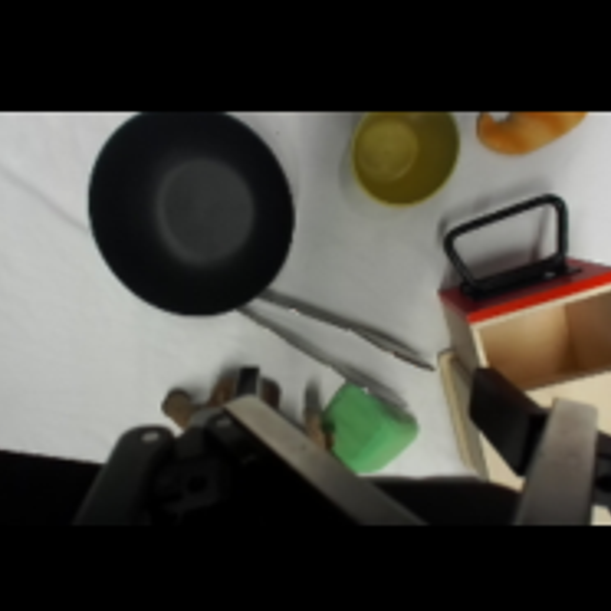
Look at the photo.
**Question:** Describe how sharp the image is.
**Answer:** The image is somewhat soft and blurry, with little fine detail.

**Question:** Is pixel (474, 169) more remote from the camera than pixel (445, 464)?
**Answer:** No.

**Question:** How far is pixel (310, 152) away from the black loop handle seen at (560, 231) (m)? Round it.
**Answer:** Approximately 0.23 metres.

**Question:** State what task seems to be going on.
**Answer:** Tabletop manipulation by a gripper; the exact task is unclear

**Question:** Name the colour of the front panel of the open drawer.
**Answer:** Red

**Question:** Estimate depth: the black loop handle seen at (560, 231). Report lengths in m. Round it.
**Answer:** Approximately 0.36 metres.

